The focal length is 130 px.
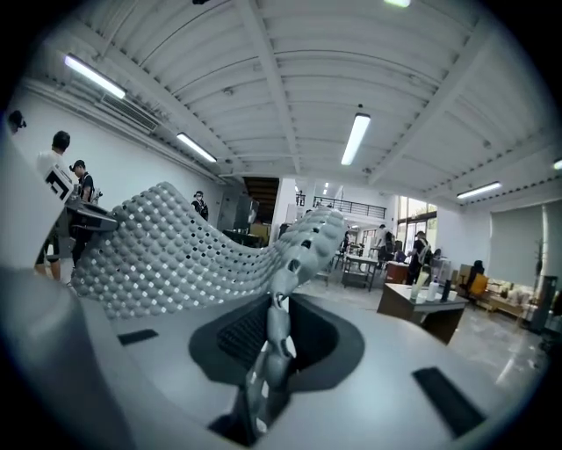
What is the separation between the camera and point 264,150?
110.57 inches

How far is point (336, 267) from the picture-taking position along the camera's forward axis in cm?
385.2

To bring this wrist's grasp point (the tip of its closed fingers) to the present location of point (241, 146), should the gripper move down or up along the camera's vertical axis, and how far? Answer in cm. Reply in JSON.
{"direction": "up", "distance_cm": 191.8}

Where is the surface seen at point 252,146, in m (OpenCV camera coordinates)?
(-0.679, -1.822, 2.672)

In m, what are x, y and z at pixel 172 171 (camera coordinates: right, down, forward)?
(-3.026, -1.526, 2.866)

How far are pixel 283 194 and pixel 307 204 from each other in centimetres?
95.9

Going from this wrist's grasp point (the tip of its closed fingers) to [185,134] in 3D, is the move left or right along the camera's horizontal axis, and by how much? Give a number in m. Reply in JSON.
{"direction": "left", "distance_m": 1.756}

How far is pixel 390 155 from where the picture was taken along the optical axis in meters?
1.824

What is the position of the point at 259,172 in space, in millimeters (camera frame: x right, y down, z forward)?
(-657, -1548, 3567)

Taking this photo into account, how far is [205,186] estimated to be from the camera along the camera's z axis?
160.14 inches

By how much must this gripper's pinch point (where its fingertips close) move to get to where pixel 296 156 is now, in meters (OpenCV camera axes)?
(0.286, -1.502, 2.386)

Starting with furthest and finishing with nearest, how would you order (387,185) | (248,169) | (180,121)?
(248,169) > (387,185) > (180,121)

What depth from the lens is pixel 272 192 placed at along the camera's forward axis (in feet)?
14.480

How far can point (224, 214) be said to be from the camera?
471.6cm

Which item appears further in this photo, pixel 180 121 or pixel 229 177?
pixel 229 177

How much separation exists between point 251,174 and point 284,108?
7.829 ft

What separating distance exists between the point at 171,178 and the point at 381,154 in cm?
502.4

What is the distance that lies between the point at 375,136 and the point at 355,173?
141.6cm

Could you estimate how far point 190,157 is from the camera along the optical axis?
306.5cm

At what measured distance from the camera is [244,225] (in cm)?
387.2

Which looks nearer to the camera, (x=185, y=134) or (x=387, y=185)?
(x=185, y=134)

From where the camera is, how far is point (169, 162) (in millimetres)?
2715

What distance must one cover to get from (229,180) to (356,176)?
13.027ft

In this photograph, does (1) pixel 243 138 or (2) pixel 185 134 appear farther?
(1) pixel 243 138

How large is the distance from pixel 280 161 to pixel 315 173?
0.967m

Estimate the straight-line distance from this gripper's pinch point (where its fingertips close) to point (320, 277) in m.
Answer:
3.774

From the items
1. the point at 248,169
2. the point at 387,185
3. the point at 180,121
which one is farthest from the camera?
the point at 248,169
